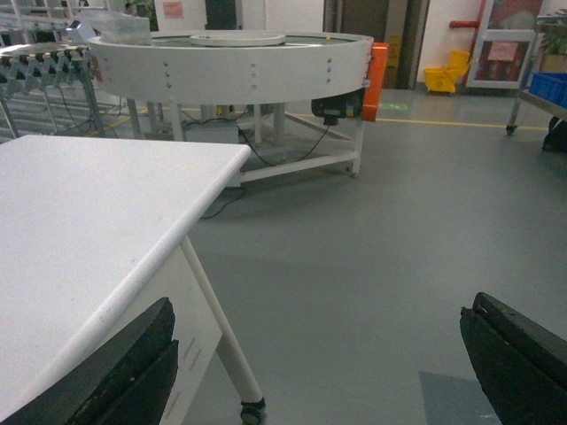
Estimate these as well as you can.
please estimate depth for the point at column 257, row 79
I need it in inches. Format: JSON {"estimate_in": 63.7}
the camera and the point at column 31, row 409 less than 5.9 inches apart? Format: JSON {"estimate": true}
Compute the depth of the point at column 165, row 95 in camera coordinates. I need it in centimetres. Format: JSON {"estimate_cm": 165.0}
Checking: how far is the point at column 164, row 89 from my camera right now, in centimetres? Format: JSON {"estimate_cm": 163.9}
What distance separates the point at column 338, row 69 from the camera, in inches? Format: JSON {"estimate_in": 71.1}
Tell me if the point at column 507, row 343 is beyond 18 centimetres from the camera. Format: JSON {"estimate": false}
